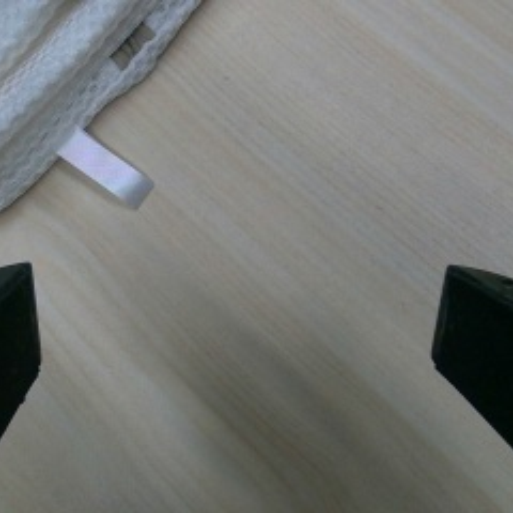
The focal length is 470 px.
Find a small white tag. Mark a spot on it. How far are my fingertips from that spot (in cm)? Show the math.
Where the fingertips would meet: pixel (232, 292), depth ≈ 11.2 cm
Small white tag: pixel (107, 169), depth ≈ 15.0 cm
Forward = object depth - fingertip depth = 15.0 - 11.2 = 3.8 cm
Right of the fingertips ≈ -3.7 cm
Down from the fingertips ≈ -3.7 cm
Straight-line distance = sqrt(forward^2 + right^2 + down^2) = sqrt(3.8^2 + (-3.7)^2 + (-3.7)^2) = 6.5 cm
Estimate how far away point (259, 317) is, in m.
0.14
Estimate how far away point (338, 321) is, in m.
0.14
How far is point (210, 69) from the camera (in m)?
0.15
